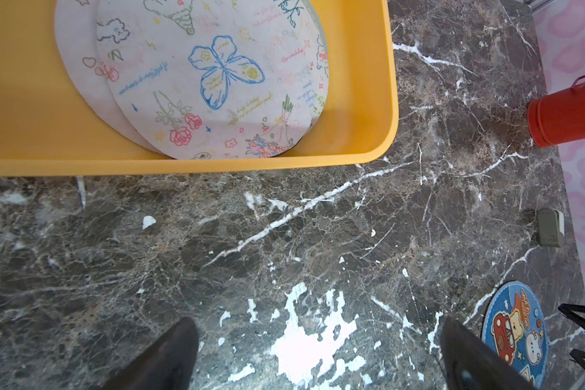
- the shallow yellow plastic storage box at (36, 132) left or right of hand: Left
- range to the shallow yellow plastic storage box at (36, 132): 18 centimetres
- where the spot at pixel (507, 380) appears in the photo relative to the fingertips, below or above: Below
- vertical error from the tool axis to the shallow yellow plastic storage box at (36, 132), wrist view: Up: 4 centimetres
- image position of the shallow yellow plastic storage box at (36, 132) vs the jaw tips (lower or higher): Higher
